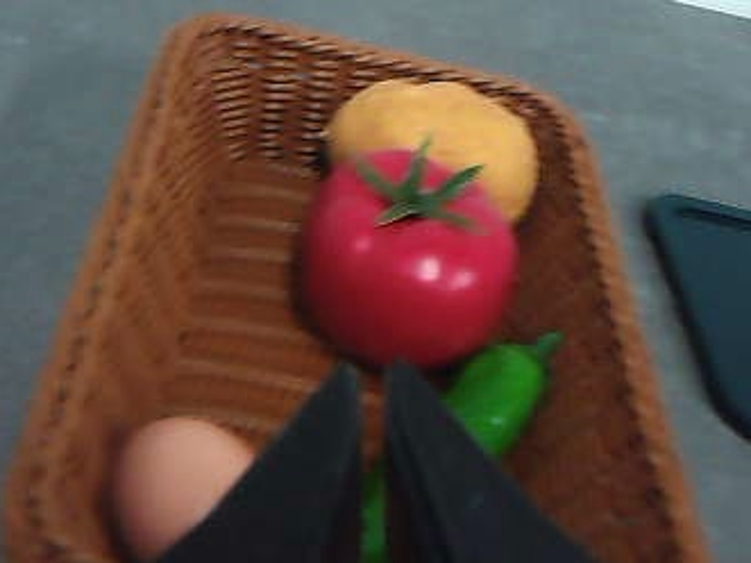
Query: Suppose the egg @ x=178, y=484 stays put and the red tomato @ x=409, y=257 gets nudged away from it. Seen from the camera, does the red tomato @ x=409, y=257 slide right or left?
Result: right
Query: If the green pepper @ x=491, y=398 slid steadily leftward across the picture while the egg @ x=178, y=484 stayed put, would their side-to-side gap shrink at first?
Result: yes
